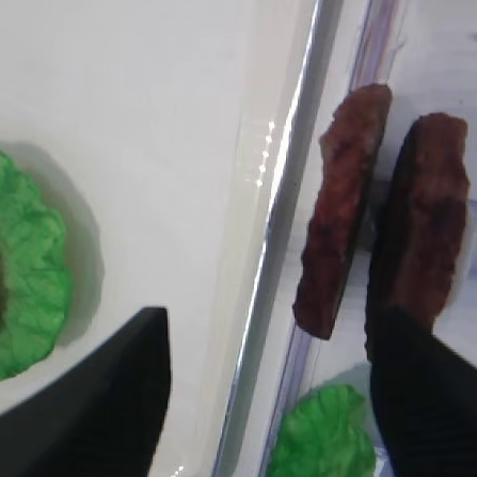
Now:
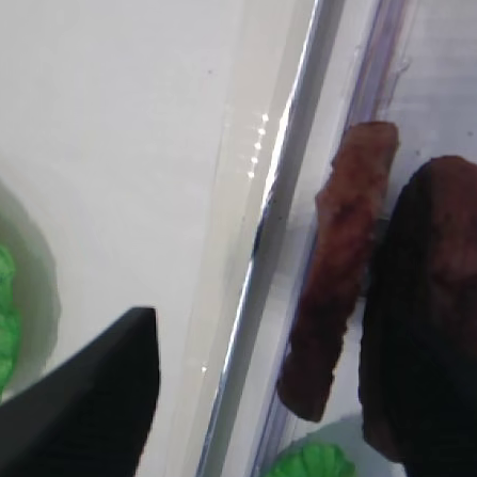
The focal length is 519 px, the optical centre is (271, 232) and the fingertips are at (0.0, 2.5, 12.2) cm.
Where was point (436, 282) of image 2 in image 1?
[416, 206]
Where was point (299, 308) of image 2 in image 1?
[309, 233]
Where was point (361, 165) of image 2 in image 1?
[357, 114]
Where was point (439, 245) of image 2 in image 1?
[419, 178]
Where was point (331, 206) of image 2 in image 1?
[332, 144]
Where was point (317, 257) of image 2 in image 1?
[322, 187]
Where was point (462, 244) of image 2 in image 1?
[437, 175]
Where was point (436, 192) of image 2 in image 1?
[421, 139]
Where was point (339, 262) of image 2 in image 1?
[339, 189]
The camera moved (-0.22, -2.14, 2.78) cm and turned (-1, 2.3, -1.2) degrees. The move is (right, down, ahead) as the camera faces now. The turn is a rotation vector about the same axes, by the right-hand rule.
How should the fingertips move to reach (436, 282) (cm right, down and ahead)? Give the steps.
In image 1: (416, 206)
Lens distortion: small
Without the rotation = (416, 206) rotated by (1, -2.3, 1.2) degrees = (395, 200)
Shift in y = 200 − 282 = -82 px
Pixels from centre = 200 − 232 = -32 px
Depth = (focal length × move down − pixels from centre × move ahead) / shift = (519 × (-2.14) − (-32) × 2.78) / (-82) = (-1110.66 − (-88.96)) / (-82) = -1021.7 / (-82) = 12.5 cm
Right of the camera = (x − centre x) × depth / focal length = (436 − 271) × 12.5 / 519 = 4.0 cm
Down from the camera = (y − centre y) × depth / focal length = (282 − 232) × 12.5 / 519 = 1.2 cm
From the fingertips = (right, down, depth) − fingertips = (4.0, 1.2, 12.5) − (0.0, 2.5, 12.2) = (4.0, -1.3, 0.3) cm
Between the fingers? maybe
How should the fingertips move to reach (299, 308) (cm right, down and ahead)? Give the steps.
In image 1: (309, 233)
Lens distortion: small
Without the rotation = (309, 233) rotated by (1, -2.3, 1.2) degrees = (288, 225)
Shift in y = 225 − 308 = -83 px
Pixels from centre = 225 − 232 = -7 px
Depth = (focal length × move down − pixels from centre × move ahead) / shift = (519 × (-2.14) − (-7) × 2.78) / (-83) = (-1110.66 − (-19.46)) / (-83) = -1091.2 / (-83) = 13.1 cm
Right of the camera = (x − centre x) × depth / focal length = (299 − 271) × 13.1 / 519 = 0.7 cm
Down from the camera = (y − centre y) × depth / focal length = (308 − 232) × 13.1 / 519 = 1.9 cm
From the fingertips = (right, down, depth) − fingertips = (0.7, 1.9, 13.1) − (0.0, 2.5, 12.2) = (0.7, -0.6, 0.9) cm
Between the fingers? maybe
